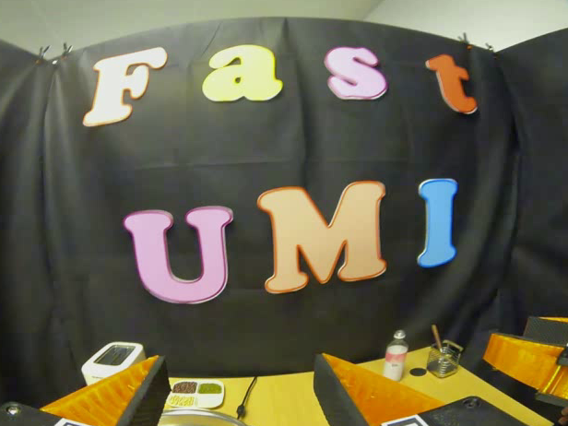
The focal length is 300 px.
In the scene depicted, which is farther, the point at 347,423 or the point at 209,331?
the point at 209,331

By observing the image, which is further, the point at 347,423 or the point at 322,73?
the point at 322,73

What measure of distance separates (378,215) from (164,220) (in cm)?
58.6

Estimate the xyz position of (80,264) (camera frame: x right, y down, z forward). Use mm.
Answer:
(-606, 172, 719)

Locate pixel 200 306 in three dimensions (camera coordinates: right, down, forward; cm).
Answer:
(-22.5, 29.4, 75.0)

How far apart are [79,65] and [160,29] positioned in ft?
1.14

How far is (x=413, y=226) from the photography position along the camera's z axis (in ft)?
2.66

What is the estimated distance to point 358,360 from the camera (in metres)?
0.81

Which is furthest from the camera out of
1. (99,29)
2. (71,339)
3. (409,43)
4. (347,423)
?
(99,29)

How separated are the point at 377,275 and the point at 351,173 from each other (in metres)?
0.33

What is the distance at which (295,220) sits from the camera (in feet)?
2.52

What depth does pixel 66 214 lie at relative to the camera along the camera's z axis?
72.2 centimetres

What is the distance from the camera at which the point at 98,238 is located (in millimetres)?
731

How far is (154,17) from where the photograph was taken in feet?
3.40

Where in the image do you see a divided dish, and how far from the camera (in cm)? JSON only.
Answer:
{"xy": [195, 394], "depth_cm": 63.3}

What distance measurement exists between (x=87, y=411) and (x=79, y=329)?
0.90m

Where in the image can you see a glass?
(443, 358)

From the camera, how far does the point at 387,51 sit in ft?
2.63

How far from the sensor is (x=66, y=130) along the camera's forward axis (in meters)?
0.74

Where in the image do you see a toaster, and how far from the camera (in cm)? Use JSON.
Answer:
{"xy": [112, 361], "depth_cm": 56.9}

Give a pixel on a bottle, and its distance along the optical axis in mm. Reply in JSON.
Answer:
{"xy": [396, 354], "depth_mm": 659}
